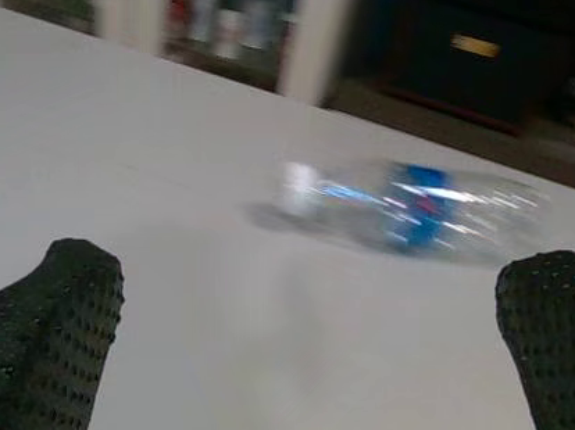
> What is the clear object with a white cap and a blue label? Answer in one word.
bottle
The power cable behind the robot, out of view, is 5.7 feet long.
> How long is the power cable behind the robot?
5.7 feet
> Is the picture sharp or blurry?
The picture is blurry, with motion blur on the object on the white surface.
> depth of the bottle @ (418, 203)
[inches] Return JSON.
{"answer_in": 13.0}
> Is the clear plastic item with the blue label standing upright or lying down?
lying on its side
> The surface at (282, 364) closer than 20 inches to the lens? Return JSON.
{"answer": true}
